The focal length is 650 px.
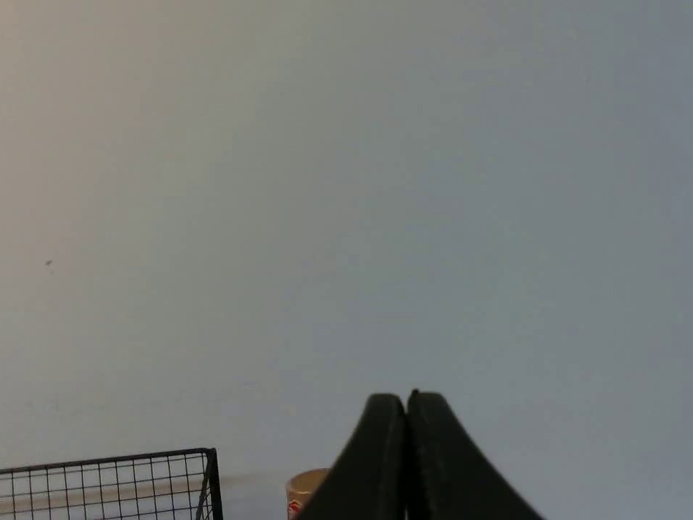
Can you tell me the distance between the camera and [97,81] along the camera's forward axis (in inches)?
20.93

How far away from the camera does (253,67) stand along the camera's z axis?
525mm

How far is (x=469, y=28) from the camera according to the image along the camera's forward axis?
51.2 centimetres

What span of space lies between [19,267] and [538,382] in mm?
430

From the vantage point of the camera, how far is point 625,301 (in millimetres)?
519

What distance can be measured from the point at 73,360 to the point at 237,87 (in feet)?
0.847

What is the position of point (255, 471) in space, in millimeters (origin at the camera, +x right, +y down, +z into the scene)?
(-75, 175, 546)

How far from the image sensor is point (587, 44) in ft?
1.667

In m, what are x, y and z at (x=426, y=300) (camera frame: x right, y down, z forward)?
(0.065, 0.033, 0.529)

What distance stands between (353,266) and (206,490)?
216 millimetres

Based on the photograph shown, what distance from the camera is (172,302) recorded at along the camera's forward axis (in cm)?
54.0

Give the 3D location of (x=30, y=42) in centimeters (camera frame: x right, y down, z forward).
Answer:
(-24.6, -16.9, 53.3)

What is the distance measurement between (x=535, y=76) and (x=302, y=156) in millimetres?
195

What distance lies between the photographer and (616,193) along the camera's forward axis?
0.514 meters

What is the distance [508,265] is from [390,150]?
0.434ft

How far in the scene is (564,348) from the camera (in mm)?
525

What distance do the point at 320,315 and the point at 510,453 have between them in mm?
194

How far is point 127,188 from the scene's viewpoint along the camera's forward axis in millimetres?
537
